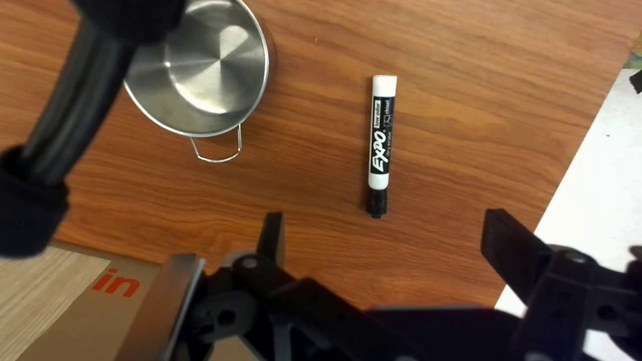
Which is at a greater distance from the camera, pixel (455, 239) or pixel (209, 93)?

pixel (455, 239)

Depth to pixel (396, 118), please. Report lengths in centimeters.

about 30.9 cm

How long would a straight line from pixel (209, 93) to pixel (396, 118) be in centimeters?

about 15.5 cm

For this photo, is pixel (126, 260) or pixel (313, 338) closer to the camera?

pixel (313, 338)

